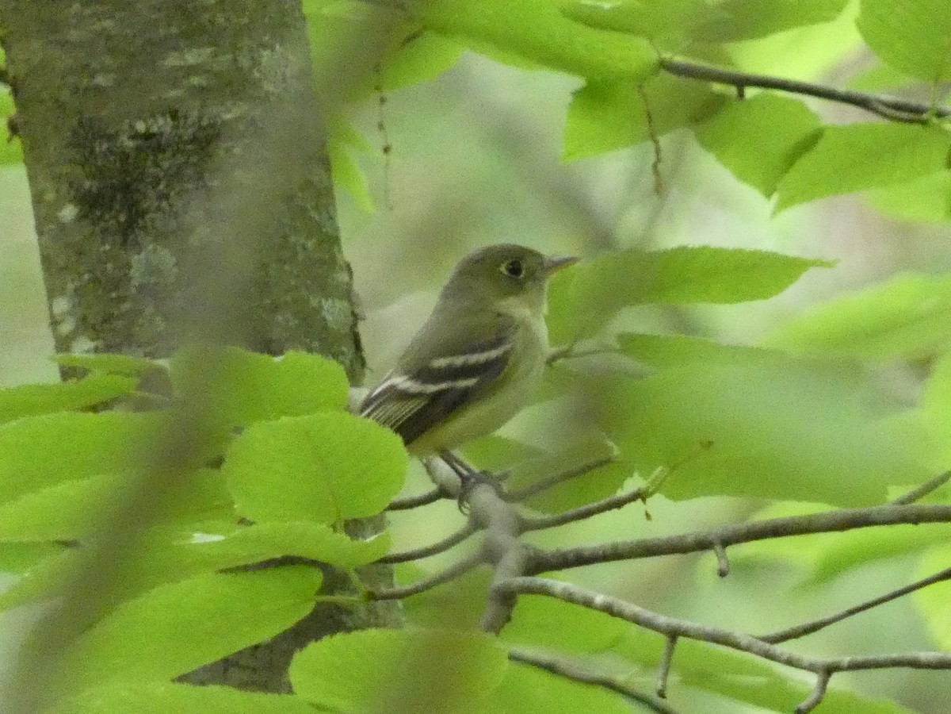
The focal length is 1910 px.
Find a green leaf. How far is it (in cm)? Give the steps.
Pixel: (761, 430)
Edges: (604, 410), (929, 473)
Apparent span = sqrt((929 - 604)**2 + (473 - 410)**2) = 331 px
True span ~ 12.0 cm
Distance from the camera = focal length * true span / apparent span = 1910 * 12.0 / 331 = 69.2 cm
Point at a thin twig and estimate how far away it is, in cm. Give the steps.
Pixel: (583, 511)
Edges: (522, 527), (647, 493)
Apparent span = sqrt((647 - 522)**2 + (527 - 493)**2) = 130 px
True span ~ 4.7 cm
Distance from the camera = focal length * true span / apparent span = 1910 * 4.7 / 130 = 69.1 cm
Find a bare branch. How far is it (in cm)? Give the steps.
Pixel: (428, 581)
Edges: (367, 599), (483, 560)
Apparent span = sqrt((483 - 367)**2 + (599 - 560)**2) = 122 px
True span ~ 4.3 cm
Distance from the camera = focal length * true span / apparent span = 1910 * 4.3 / 122 = 67.3 cm
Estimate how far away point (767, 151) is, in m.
0.879
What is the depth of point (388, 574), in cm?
86.1
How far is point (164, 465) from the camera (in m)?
0.482
